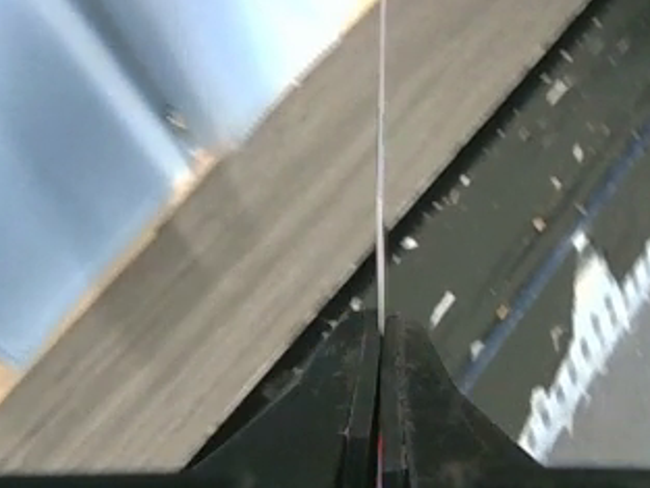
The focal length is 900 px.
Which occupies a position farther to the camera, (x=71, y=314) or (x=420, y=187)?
(x=420, y=187)

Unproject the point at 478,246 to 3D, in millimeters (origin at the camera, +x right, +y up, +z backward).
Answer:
(53, -1, -305)

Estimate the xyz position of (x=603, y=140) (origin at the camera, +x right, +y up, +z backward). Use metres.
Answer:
(0.110, 0.041, -0.346)

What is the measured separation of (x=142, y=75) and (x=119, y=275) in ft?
0.156

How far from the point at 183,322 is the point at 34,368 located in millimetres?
38

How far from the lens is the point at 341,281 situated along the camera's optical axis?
265 mm

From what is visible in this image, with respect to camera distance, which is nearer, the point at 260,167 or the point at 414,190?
the point at 260,167

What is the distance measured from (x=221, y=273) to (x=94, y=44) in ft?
0.223

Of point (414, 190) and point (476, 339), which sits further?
point (476, 339)

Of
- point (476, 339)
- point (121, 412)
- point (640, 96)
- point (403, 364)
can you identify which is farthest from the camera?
point (640, 96)

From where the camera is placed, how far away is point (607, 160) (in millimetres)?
351

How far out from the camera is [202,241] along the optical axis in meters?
0.229

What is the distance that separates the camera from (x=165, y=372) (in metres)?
0.230

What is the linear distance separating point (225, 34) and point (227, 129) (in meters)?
0.023

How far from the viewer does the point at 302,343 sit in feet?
0.851

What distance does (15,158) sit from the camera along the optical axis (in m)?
0.188

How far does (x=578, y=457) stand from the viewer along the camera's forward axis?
0.375m

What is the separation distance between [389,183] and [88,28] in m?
0.107

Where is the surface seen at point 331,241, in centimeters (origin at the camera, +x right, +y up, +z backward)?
(0.2, 0.1, -25.9)

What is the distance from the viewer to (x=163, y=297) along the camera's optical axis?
8.86 inches

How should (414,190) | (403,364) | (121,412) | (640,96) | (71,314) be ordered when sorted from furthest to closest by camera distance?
(640,96)
(414,190)
(121,412)
(71,314)
(403,364)

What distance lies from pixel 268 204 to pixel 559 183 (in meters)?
0.137

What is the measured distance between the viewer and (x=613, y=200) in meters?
0.356
